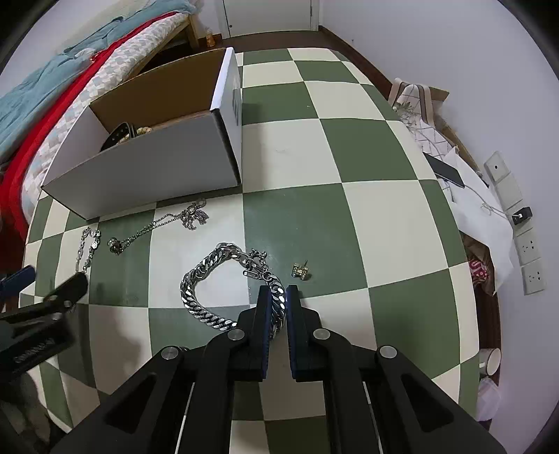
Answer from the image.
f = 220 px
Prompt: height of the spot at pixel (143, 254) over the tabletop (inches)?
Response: 0

